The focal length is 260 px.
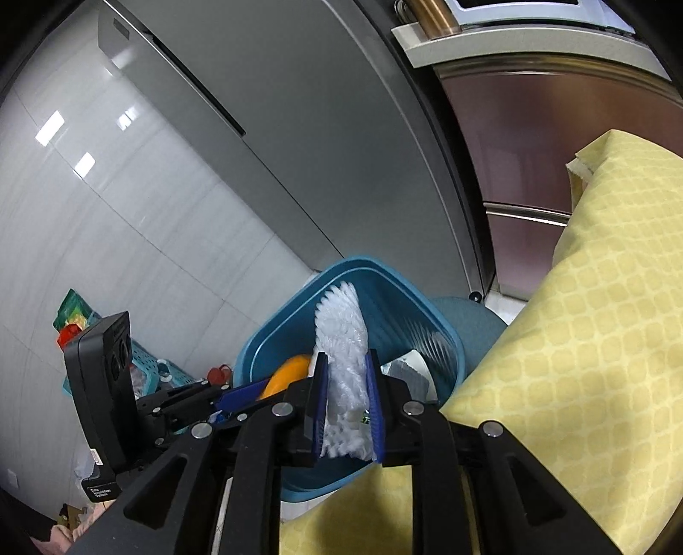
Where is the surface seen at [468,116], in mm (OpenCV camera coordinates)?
(229, -326, 356)

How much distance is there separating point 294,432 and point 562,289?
0.126m

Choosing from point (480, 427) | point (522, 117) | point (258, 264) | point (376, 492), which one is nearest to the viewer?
point (480, 427)

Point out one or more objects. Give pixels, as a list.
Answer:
- white foam fruit net [343, 354]

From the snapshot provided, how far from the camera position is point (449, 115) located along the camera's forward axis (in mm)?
409

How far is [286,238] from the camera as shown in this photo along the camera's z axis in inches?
47.14

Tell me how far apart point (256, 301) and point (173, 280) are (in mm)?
439

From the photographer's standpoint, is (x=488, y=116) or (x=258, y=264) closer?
(x=488, y=116)

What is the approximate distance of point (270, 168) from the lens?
0.721 m

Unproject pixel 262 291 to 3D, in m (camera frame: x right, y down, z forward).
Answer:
(-0.410, -0.018, 1.288)

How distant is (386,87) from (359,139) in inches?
5.76

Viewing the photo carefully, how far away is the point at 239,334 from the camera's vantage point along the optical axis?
49.73 inches

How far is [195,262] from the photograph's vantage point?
1030mm

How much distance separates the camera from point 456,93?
327mm

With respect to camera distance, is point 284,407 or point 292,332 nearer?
point 284,407

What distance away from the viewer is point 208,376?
1178 mm

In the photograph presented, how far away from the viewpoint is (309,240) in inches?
42.04

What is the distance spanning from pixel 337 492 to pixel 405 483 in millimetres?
37
